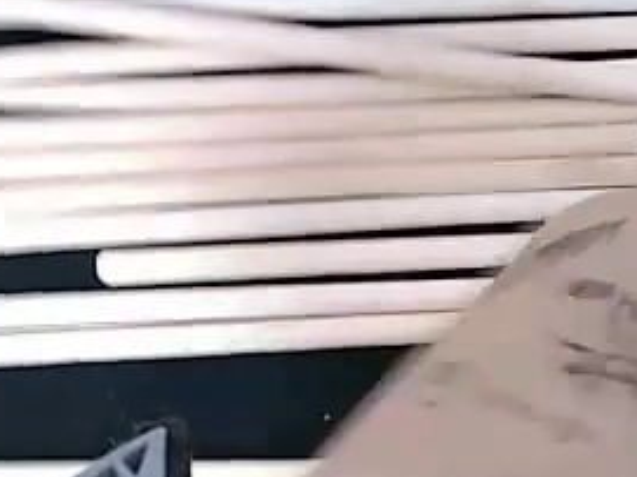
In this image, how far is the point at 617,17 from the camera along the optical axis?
7.75 inches

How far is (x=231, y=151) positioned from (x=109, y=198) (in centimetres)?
2.3

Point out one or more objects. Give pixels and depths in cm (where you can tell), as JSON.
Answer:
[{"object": "chopsticks", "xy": [290, 132], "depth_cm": 18.7}, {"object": "cup", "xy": [619, 400]}]

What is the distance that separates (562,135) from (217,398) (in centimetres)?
7.6

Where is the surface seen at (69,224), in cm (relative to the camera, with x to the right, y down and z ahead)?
(-4.3, -0.2, 18.3)

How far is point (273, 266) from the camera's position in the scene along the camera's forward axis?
0.607ft

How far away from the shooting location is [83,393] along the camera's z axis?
18.4 centimetres

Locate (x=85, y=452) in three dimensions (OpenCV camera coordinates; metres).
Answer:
(-0.041, 0.037, 0.183)

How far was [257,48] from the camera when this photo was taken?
185mm

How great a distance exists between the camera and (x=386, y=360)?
7.39 inches

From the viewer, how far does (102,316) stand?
0.18 meters

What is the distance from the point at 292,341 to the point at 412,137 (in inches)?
1.64

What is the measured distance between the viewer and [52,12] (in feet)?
0.60

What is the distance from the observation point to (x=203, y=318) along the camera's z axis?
7.27 inches

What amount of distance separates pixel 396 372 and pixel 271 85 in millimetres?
55
